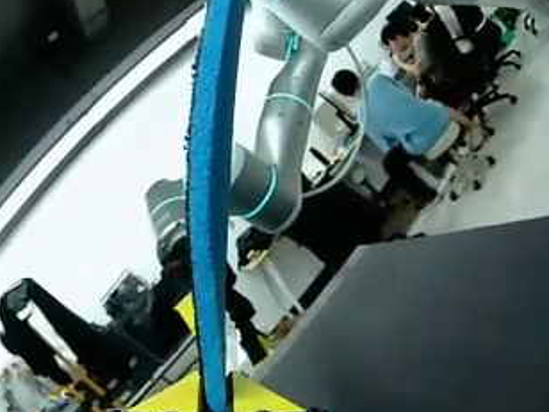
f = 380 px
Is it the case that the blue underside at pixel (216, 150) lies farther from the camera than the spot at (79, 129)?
nope
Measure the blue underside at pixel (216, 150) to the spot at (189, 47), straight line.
about 12.8 feet
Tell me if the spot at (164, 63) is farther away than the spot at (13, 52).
yep
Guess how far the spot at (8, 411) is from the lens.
about 7.9 feet
